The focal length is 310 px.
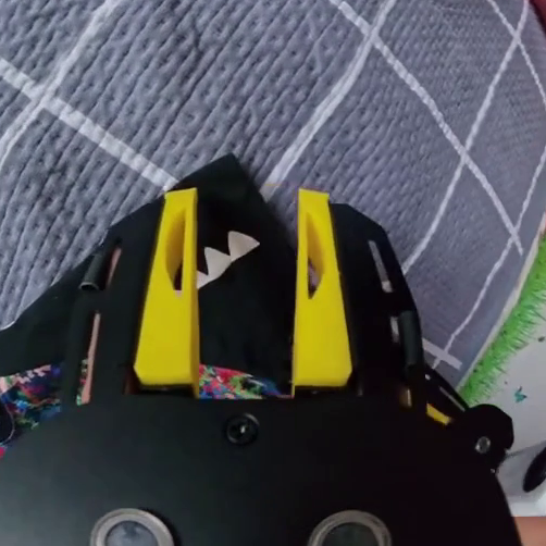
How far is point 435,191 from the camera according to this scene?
245mm

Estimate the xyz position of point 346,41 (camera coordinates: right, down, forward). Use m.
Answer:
(0.055, -0.154, 0.166)

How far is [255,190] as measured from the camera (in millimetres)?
186

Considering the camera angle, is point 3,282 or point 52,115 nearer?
point 52,115

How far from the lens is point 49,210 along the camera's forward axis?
15.2cm

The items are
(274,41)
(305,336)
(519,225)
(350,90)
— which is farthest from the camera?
(519,225)

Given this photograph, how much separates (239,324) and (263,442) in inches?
6.40

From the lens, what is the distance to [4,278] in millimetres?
158

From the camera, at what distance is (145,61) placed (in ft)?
0.444

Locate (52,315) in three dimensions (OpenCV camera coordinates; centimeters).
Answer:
(-14.0, 3.6, 16.9)

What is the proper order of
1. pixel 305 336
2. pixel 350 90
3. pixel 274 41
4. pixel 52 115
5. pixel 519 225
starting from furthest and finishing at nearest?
pixel 519 225, pixel 350 90, pixel 274 41, pixel 52 115, pixel 305 336

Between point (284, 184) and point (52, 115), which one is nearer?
point (52, 115)

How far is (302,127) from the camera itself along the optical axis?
0.183 m

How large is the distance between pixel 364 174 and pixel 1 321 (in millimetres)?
290

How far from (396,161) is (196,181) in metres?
0.152

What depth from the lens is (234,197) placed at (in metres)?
0.180

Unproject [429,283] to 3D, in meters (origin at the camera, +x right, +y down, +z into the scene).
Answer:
(0.153, 0.016, 0.285)

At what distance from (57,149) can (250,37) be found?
0.454 ft

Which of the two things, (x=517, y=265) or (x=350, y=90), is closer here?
(x=350, y=90)

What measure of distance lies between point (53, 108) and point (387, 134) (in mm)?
229

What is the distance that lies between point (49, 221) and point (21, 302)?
0.067 meters

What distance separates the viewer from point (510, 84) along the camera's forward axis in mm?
236

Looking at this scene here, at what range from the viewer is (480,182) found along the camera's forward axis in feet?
0.869
